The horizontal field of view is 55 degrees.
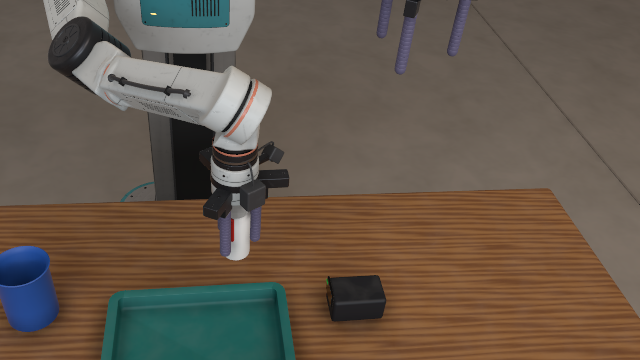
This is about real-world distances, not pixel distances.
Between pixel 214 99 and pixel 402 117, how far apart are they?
2342 mm

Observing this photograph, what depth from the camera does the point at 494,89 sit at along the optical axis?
335.8 cm

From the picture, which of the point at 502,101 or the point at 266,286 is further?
the point at 502,101

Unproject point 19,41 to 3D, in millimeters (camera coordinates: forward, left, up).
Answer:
(3274, 1613, 743)

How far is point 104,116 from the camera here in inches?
110.54

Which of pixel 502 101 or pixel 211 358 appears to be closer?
pixel 211 358

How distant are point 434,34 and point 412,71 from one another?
0.55 m

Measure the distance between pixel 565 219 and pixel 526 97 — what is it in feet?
7.18

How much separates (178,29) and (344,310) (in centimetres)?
74.2

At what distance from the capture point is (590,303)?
110.9cm

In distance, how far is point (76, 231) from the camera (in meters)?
1.13

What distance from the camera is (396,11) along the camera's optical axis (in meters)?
4.07

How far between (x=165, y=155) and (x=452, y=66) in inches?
86.15

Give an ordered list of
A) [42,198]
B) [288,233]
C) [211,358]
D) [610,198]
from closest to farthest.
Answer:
[211,358]
[288,233]
[42,198]
[610,198]

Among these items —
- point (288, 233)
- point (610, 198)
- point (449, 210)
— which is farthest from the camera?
point (610, 198)

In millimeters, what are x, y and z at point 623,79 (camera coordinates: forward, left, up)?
(3602, -1792, 593)

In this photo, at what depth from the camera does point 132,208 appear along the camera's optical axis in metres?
1.19

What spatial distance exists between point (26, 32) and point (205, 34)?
2454 millimetres

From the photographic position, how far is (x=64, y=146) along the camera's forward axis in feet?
8.55

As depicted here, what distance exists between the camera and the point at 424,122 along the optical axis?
3027 mm

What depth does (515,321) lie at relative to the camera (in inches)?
41.72

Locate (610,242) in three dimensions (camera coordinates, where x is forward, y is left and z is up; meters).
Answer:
(2.459, -1.171, -0.252)

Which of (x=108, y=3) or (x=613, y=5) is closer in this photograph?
(x=108, y=3)
